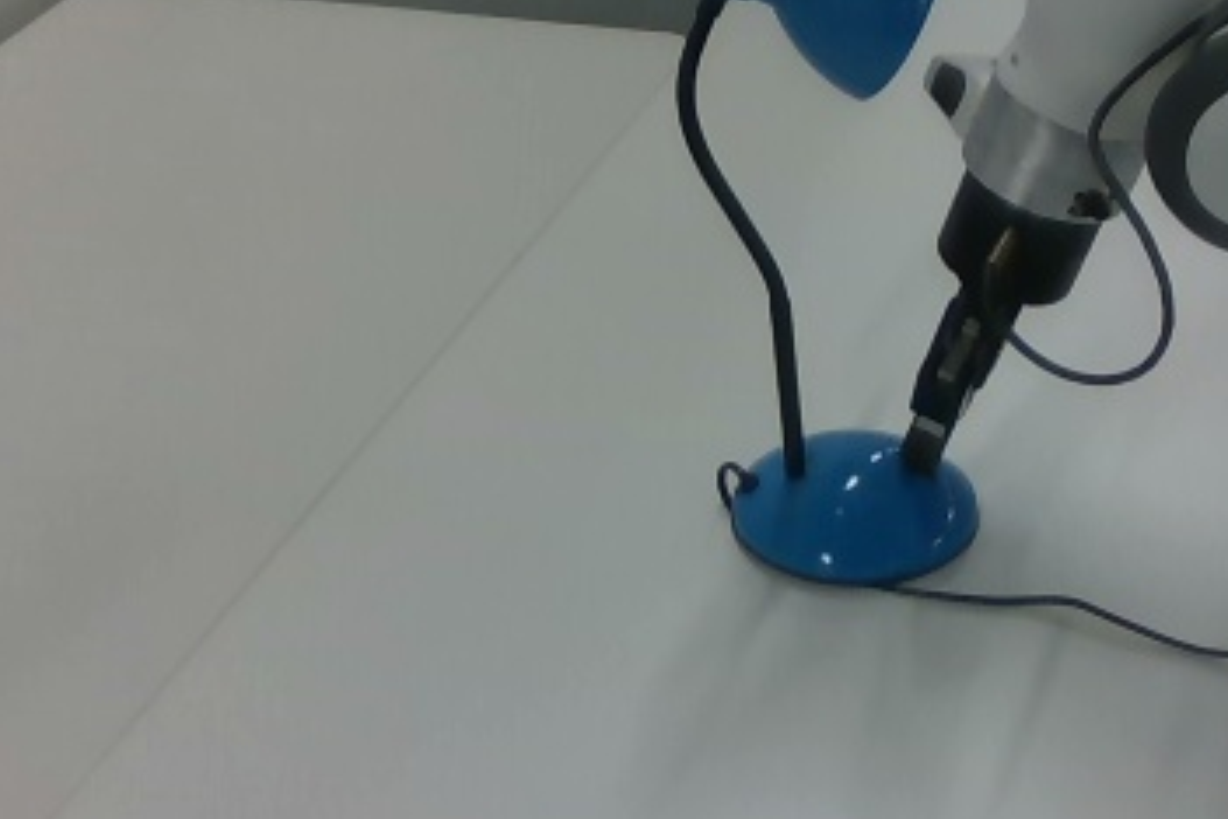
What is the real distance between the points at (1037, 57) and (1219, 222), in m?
0.14
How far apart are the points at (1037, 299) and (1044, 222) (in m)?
0.04
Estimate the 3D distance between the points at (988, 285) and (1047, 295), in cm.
3.2
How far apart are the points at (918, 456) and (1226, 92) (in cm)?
31.8
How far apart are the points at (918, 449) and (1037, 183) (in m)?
0.19
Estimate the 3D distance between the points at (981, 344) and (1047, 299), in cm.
4.0
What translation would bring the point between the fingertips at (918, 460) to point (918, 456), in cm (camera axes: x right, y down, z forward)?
-0.2, -0.1, -1.7
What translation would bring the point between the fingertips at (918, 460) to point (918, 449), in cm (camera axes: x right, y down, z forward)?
-0.2, -0.5, -1.8
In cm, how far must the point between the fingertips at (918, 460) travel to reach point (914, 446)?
2.2
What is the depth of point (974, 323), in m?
1.08
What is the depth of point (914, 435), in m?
1.16
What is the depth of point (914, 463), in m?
1.17
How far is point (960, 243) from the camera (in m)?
1.07
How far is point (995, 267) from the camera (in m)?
1.06
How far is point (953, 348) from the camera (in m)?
1.08
